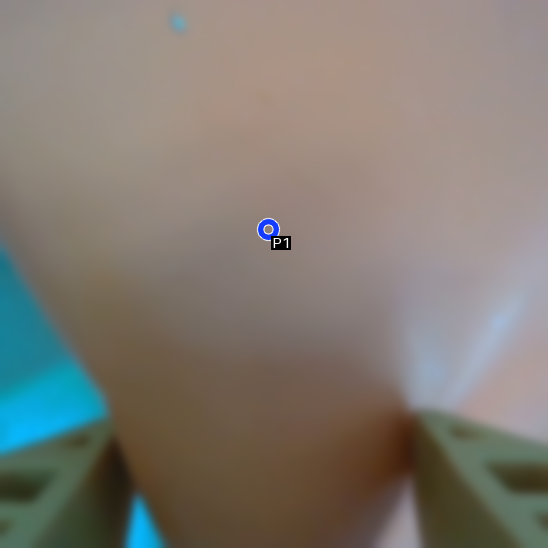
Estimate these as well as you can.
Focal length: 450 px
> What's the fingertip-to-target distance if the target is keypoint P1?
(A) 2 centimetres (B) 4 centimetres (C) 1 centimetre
B
